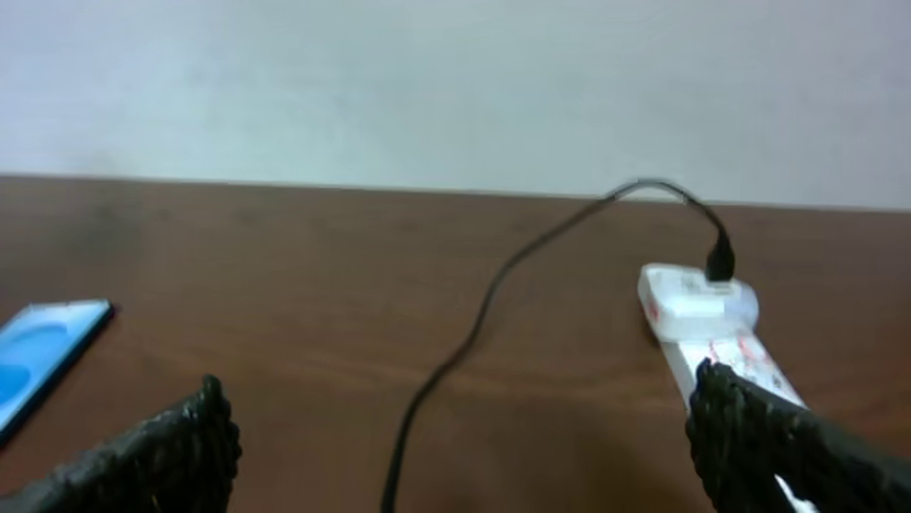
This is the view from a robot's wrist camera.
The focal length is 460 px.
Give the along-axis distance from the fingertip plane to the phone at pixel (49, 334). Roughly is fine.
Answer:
230 mm ahead.
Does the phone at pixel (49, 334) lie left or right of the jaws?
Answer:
Left!
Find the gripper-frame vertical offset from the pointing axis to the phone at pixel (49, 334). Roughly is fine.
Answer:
Move the gripper 137 mm down.
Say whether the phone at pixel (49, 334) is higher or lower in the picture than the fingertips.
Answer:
In the picture, the phone at pixel (49, 334) appears higher than the fingertips.
